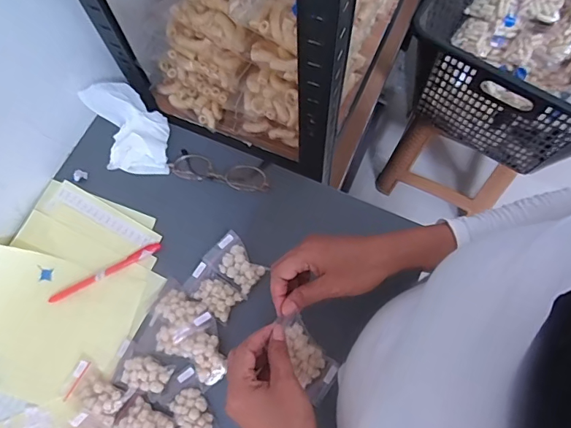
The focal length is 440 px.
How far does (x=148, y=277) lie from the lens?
21.25 inches

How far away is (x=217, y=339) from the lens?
0.500 meters

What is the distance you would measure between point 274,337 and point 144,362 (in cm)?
17.7

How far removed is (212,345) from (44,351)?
0.202 meters

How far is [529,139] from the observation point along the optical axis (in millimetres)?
851

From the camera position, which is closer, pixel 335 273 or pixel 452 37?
pixel 335 273

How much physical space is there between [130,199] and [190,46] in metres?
0.213

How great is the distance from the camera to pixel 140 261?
21.43 inches

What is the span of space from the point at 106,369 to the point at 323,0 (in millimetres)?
445

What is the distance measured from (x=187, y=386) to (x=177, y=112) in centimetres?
37.8

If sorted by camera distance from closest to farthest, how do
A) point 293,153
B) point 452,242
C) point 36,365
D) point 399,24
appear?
1. point 452,242
2. point 36,365
3. point 293,153
4. point 399,24

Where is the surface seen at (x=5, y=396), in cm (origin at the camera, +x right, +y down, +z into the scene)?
(-32.0, 20.8, 50.3)

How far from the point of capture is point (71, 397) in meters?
0.496

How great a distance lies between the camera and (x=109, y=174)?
1.951ft

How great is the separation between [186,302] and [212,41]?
31.8 cm

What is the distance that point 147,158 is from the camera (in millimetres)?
580

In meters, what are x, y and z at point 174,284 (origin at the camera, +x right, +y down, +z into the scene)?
(-0.135, 0.086, 0.537)

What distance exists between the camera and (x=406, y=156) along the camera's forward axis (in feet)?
4.411

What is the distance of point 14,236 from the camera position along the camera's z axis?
0.563 m

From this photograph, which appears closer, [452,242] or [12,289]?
[452,242]

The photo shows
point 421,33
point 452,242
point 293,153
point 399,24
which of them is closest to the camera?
point 452,242

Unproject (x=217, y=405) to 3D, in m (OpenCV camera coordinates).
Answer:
(-0.075, 0.212, 0.488)

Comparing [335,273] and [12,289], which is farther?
[12,289]
